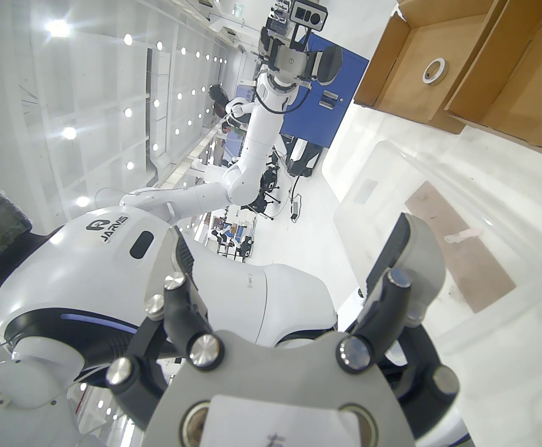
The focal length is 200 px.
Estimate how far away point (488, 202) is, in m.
0.266
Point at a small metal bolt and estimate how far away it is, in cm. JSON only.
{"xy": [119, 371], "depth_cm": 5.9}
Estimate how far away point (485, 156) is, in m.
0.283
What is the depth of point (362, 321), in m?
0.070
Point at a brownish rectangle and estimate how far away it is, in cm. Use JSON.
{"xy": [482, 281], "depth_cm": 25.0}
